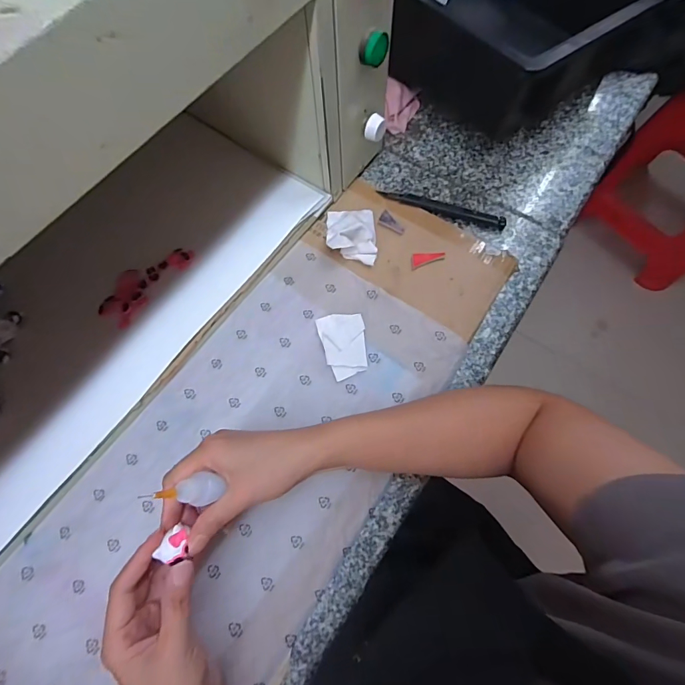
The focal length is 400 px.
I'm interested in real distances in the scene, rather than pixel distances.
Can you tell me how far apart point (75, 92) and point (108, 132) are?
2.3 centimetres

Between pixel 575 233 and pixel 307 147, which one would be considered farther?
pixel 575 233

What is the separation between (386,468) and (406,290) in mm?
192

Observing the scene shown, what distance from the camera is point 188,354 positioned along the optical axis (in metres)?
0.404

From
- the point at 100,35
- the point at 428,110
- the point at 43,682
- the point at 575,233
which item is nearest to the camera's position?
the point at 100,35

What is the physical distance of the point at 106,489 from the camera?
369 millimetres

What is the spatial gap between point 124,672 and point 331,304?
0.330 m

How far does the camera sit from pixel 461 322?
0.417 meters

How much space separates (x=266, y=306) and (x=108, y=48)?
26.0 cm

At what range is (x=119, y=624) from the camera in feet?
0.854

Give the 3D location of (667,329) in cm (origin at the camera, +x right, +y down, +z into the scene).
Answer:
(114.6, -4.6, 141.5)

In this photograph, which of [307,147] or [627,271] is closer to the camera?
[307,147]

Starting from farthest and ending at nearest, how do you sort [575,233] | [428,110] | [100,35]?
[575,233]
[428,110]
[100,35]

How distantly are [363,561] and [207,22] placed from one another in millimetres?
402

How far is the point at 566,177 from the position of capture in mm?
505

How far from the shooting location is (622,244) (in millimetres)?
1294

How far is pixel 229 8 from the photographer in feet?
0.762

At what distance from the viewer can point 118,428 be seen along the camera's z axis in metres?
0.381

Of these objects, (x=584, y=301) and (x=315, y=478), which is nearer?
(x=315, y=478)

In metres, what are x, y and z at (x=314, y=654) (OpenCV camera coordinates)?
(-0.023, 0.254, 0.326)

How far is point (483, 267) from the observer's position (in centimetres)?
44.3

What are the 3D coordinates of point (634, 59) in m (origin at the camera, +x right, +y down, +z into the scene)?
(0.423, -0.410, 0.582)

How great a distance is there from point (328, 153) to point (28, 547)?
0.462 m
